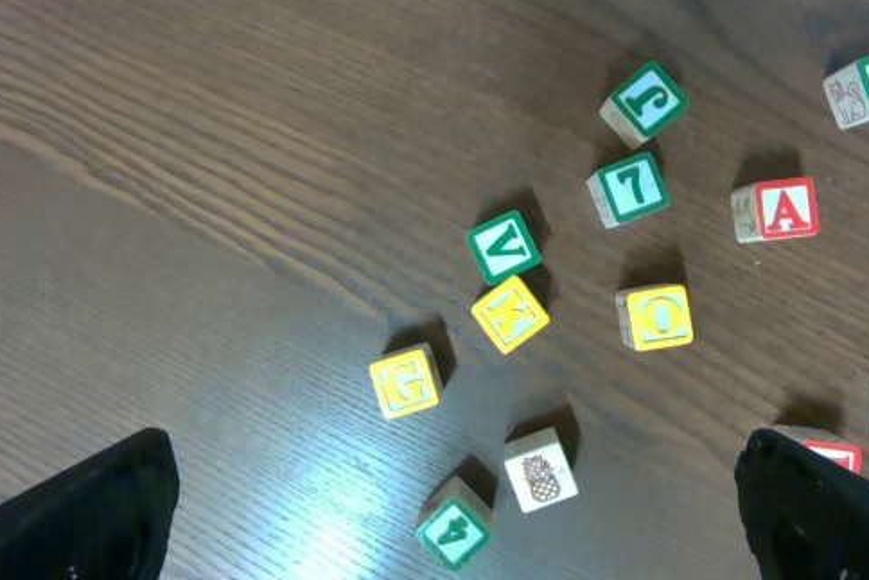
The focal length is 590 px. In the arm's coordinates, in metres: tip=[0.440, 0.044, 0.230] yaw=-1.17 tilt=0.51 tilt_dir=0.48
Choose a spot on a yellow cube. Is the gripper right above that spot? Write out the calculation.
Yellow cube: at (512, 318)
Going straight down, the gripper lands at: (465, 338)
Gap right in the picture ≈ 0.024 m
Gap up in the picture ≈ 0.013 m
Picture right, in the arm's axes = (cos(yaw), sin(yaw)) = (cos(-1.17), sin(-1.17)) = (0.390, -0.921)
Picture up, in the arm's axes = (-sin(yaw), cos(yaw)) = (0.921, 0.390)
Move = gap right × picture right + gap up × picture up = 0.024 × (0.390, -0.921) + 0.013 × (0.921, 0.390) = (0.021, -0.017) m
New position = tip + move = (0.440, 0.044) + (0.021, -0.017) = (0.461, 0.027) m
Distance to move = √(0.021² + (-0.017)²) = 0.027 m
Lined up (within 0.02 m)? 0.027 ≥ 0.02, so no
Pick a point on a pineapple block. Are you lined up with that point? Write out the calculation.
Pineapple block: at (537, 464)
Going straight down, the gripper lands at: (465, 338)
Gap right in the picture ≈ 0.037 m
Gap up in the picture ≈ -0.060 m
Picture right, in the arm's axes = (cos(yaw), sin(yaw)) = (cos(-1.17), sin(-1.17)) = (0.390, -0.921)
Picture up, in the arm's axes = (-sin(yaw), cos(yaw)) = (0.921, 0.390)
Move = gap right × picture right + gap up × picture up = 0.037 × (0.390, -0.921) + (-0.060) × (0.921, 0.390) = (-0.041, -0.057) m
New position = tip + move = (0.440, 0.044) + (-0.041, -0.057) = (0.399, -0.013) m
Distance to move = √((-0.041)² + (-0.057)²) = 0.070 m
Lined up (within 0.02 m)? 0.070 ≥ 0.02, so no
